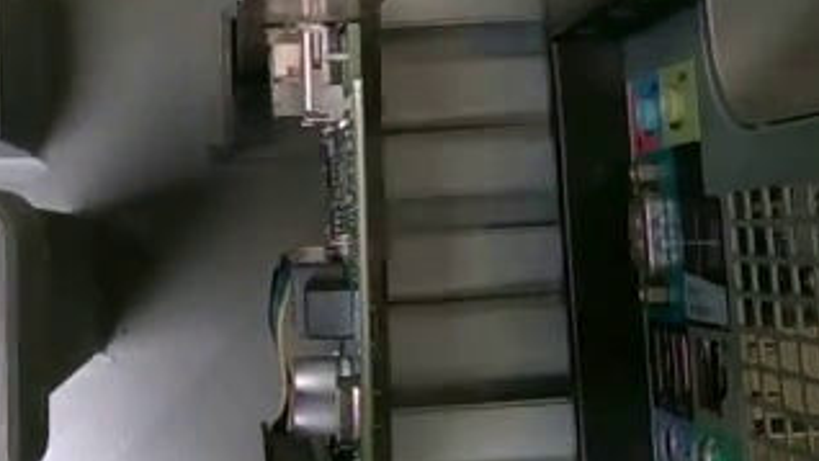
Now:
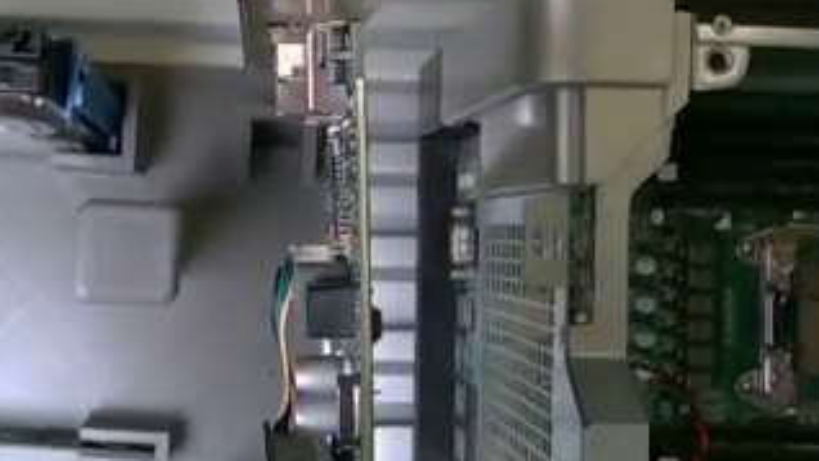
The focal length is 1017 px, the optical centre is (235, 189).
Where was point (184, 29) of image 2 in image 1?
out of view
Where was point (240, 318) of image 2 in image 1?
[239, 404]
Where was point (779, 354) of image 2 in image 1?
out of view
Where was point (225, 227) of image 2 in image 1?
[197, 239]
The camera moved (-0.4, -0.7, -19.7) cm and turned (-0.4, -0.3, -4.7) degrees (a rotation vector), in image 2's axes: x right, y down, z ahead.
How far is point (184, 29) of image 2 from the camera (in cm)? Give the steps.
In image 1: out of view, so can't triangulate
Depth ~ 43.5 cm
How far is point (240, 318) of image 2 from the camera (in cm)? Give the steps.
In image 1: (239, 404)
Lens distortion: small
Corrected for the turn = (239, 404) rotated by (0.4, 0.3, 4.7) degrees = (227, 396)
Parallax in y = 396 - 318 = 78 px
Pixels from centre = 396 - 189 = 207 px
Depth = (focal length * move down - pixels from centre * move ahead) / parallax = (1017 * (-0.7) - 207 * (-19.7)) / 78 = (-711.9 - (-4077.9)) / 78 = 3366 / 78 = 43.2 cm
